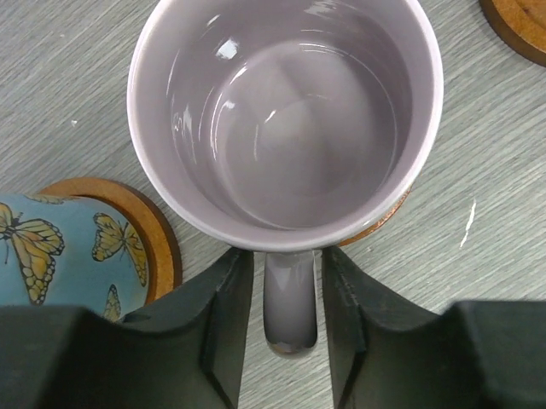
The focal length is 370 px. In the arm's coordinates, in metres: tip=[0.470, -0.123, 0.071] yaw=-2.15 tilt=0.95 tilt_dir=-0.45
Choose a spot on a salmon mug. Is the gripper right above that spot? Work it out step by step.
Salmon mug: at (286, 89)
Where the gripper would land: (286, 251)
Offset right in the picture: about 0.002 m
Offset up in the picture: about 0.062 m
Picture right, in the arm's axes = (cos(yaw), sin(yaw)) = (cos(-2.15), sin(-2.15)) = (-0.547, -0.837)
Picture up, in the arm's axes = (-sin(yaw), cos(yaw)) = (0.837, -0.547)
Move = offset right * picture right + offset up * picture up = 0.002 * (-0.547, -0.837) + 0.062 * (0.837, -0.547) = (0.051, -0.036) m
Target = tip + move = (0.470, -0.123) + (0.051, -0.036) = (0.521, -0.159) m
Distance to move = sqrt(0.051^2 + (-0.036)^2) = 0.062 m
Lined up (within 0.02 m)? 0.062 >= 0.02, so no
